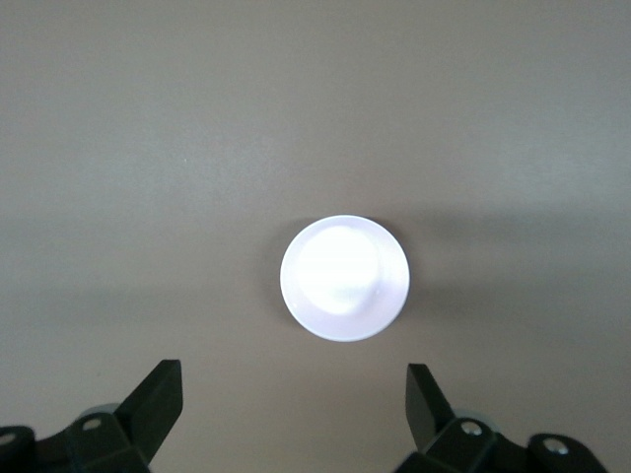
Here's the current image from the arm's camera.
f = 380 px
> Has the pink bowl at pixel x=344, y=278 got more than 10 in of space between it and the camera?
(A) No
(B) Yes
B
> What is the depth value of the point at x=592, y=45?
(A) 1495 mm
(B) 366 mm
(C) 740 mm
B
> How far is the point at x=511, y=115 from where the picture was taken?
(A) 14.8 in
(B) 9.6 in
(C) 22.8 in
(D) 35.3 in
A
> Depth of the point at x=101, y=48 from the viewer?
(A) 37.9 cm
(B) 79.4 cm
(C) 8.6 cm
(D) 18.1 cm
A
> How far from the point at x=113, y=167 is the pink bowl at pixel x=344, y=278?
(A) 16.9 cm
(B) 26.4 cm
B
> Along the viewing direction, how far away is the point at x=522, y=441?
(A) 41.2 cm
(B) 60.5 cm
A
